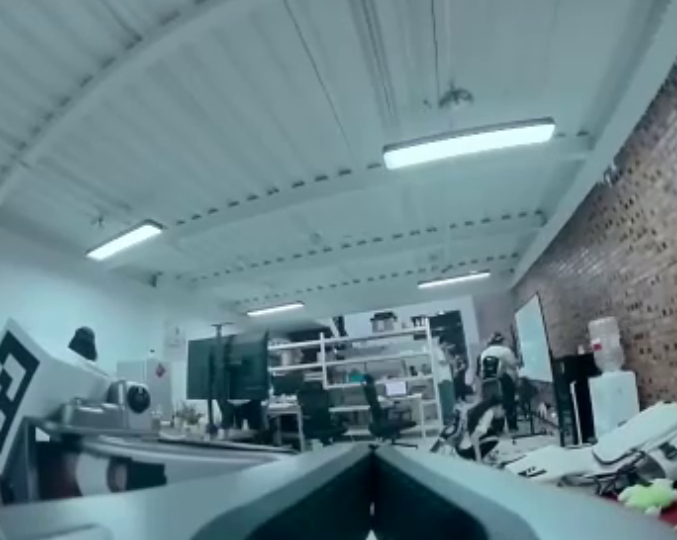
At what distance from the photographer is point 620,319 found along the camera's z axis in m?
1.823

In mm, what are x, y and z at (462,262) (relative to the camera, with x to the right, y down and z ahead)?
(1970, -150, 4543)

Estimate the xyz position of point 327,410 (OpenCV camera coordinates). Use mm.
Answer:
(-184, 1964, 3940)

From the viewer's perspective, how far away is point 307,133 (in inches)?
85.98

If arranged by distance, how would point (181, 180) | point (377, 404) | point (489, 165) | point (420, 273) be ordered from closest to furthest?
1. point (489, 165)
2. point (181, 180)
3. point (377, 404)
4. point (420, 273)

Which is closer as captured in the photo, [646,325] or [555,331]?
[646,325]

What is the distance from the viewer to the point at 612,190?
5.783 feet

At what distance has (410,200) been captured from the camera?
309.8 centimetres

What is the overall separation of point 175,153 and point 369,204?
188.3cm

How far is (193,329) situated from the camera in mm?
4636

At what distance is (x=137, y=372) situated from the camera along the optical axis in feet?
10.809

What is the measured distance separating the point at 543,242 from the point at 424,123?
244.5 cm

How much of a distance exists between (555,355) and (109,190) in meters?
5.444

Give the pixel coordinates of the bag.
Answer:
(658, 442)

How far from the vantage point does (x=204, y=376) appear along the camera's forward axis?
9.893 feet

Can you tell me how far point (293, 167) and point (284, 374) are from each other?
3.691 metres

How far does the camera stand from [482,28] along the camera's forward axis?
4.445 feet

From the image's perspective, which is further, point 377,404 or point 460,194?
point 377,404
